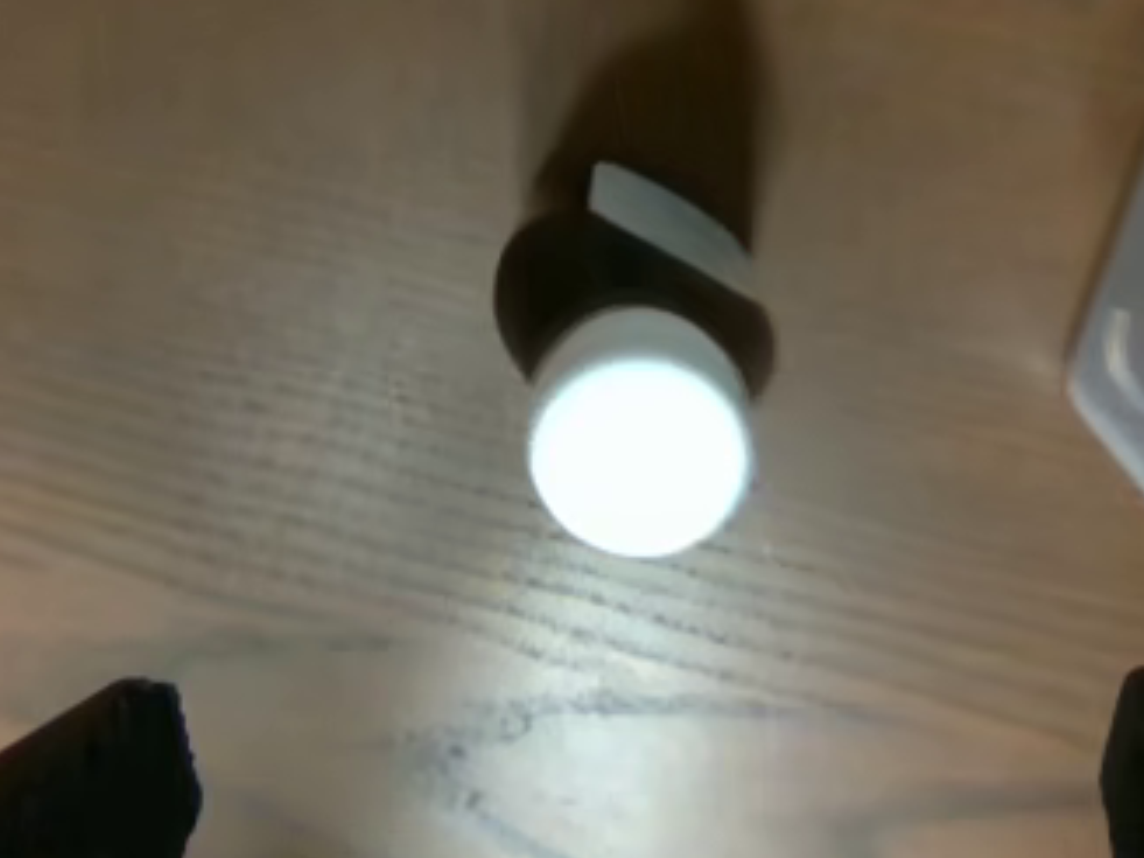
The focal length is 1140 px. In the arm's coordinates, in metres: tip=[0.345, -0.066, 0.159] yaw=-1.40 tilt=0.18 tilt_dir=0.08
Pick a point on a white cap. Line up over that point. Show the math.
White cap: at (638, 439)
Where the gripper would land: (608, 469)
Offset right in the picture ≈ 0.004 m
Offset up in the picture ≈ 0.004 m
Picture right, in the arm's axes = (cos(yaw), sin(yaw)) = (cos(-1.40), sin(-1.40)) = (0.170, -0.985)
Picture up, in the arm's axes = (-sin(yaw), cos(yaw)) = (0.985, 0.170)
Move = offset right · picture right + offset up · picture up = 0.004 · (0.170, -0.985) + 0.004 · (0.985, 0.170) = (0.005, -0.003) m
New position = tip + move = (0.345, -0.066) + (0.005, -0.003) = (0.350, -0.069) m
Length of the move = √(0.005² + (-0.003)²) = 0.006 m
Already lined up (within 0.02 m)? 0.006 < 0.02, so yes
